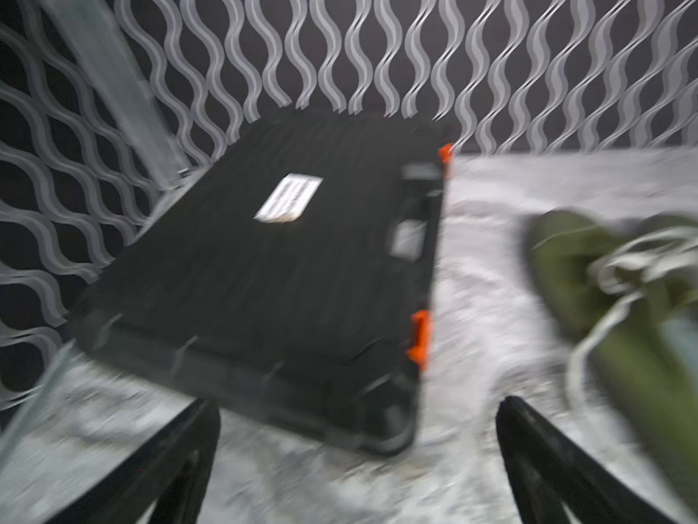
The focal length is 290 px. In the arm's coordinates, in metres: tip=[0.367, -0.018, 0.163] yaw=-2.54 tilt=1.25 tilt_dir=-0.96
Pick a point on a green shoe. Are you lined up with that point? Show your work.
Green shoe: at (654, 300)
Spot straight below the gripper: (369, 493)
Gap right in the picture ≈ 0.205 m
Gap up in the picture ≈ 0.091 m
Picture right, in the arm's axes = (cos(yaw), sin(yaw)) = (cos(-2.54), sin(-2.54)) = (-0.824, -0.566)
Picture up, in the arm's axes = (-sin(yaw), cos(yaw)) = (0.566, -0.824)
Move = gap right × picture right + gap up × picture up = 0.205 × (-0.824, -0.566) + 0.091 × (0.566, -0.824) = (-0.117, -0.191) m
Goal = tip + move = (0.367, -0.018) + (-0.117, -0.191) = (0.250, -0.209) m
Distance to move = √((-0.117)² + (-0.191)²) = 0.224 m
Lined up (within 0.02 m)? 0.224 ≥ 0.02, so no
